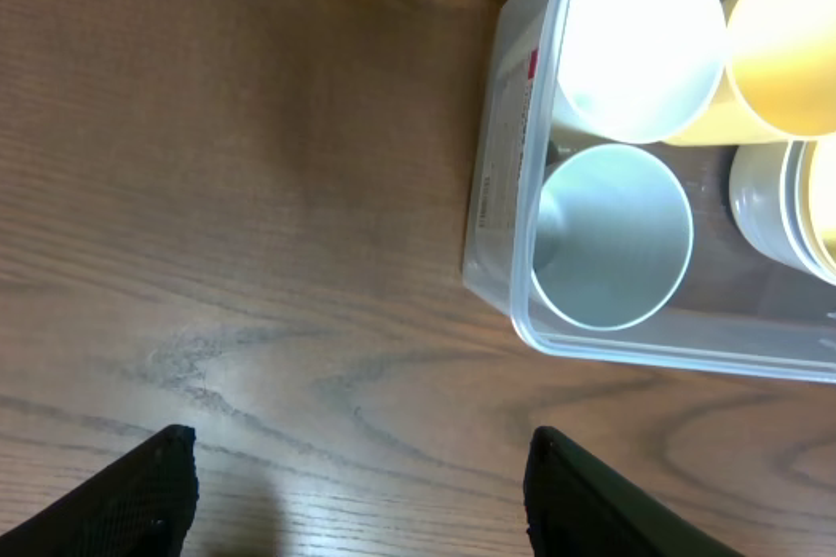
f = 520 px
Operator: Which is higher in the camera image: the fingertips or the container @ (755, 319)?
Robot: the container @ (755, 319)
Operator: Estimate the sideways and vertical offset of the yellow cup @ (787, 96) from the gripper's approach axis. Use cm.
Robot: right: 20.1 centimetres, up: 4.0 centimetres
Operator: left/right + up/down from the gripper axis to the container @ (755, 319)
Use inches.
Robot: right: 10.1 inches, down: 3.9 inches
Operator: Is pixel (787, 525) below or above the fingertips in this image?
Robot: below
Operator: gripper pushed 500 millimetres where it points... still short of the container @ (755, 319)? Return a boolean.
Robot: false
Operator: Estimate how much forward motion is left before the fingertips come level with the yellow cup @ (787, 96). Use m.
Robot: 0.178 metres
